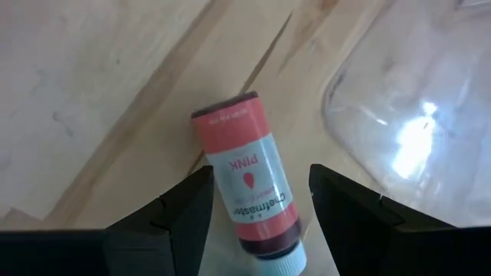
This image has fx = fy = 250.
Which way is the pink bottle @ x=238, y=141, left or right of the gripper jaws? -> Easy: left.
